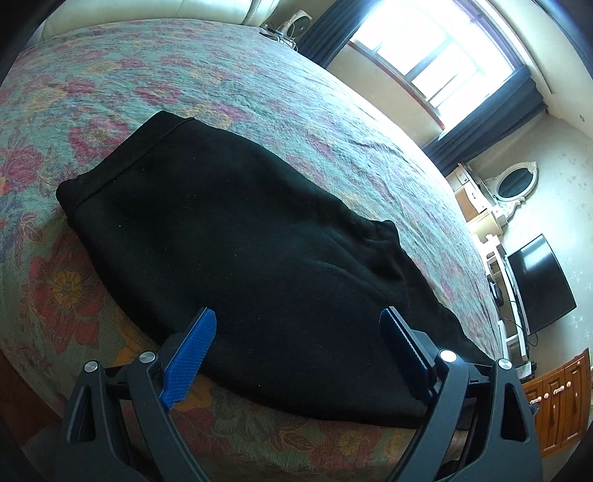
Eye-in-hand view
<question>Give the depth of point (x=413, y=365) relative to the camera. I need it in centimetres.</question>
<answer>7.1 centimetres</answer>
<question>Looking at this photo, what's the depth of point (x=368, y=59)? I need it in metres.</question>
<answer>2.106 metres</answer>
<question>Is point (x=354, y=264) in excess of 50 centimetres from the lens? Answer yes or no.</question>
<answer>No</answer>
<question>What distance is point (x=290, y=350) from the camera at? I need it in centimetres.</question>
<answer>14.0 centimetres</answer>
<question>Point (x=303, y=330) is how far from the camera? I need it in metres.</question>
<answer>0.152 metres</answer>
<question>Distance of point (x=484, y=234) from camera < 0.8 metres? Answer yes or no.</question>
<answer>No</answer>
